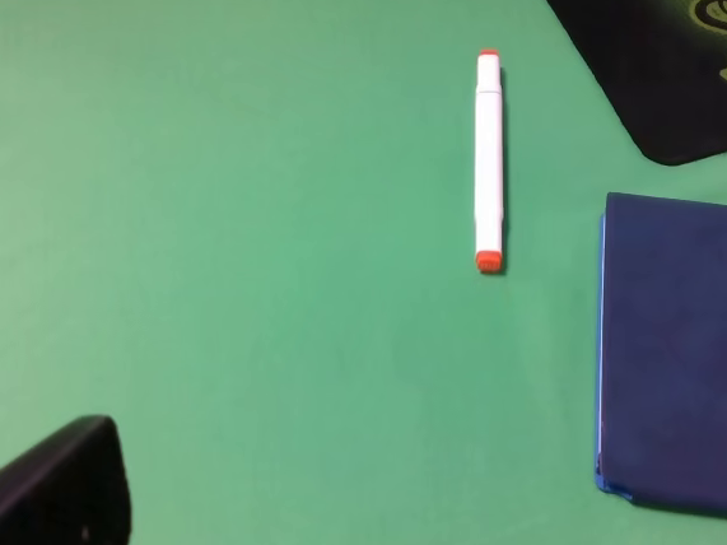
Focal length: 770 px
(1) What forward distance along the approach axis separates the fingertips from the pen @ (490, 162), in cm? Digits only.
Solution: 31.7
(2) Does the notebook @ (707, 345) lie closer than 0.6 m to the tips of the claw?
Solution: yes
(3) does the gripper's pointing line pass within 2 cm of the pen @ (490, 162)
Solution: no
